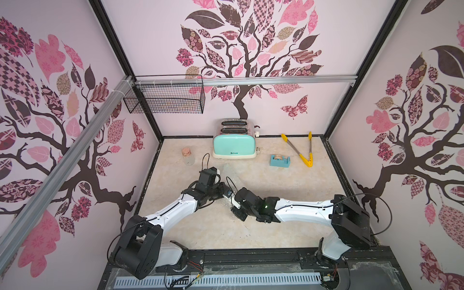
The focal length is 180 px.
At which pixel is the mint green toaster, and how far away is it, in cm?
(236, 139), 99.1 cm
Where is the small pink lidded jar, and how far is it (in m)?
(189, 160), 1.068 m
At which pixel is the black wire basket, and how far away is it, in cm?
(144, 96), 100.4 cm
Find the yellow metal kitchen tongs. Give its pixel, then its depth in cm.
(309, 162), 106.2 cm
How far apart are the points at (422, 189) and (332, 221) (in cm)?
48.5
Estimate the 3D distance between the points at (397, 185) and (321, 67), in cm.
65.6
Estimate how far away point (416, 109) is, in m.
0.658
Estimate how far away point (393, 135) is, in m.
0.753
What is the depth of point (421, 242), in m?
0.653
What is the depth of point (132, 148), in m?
0.954
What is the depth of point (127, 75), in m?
0.883
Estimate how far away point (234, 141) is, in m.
1.009
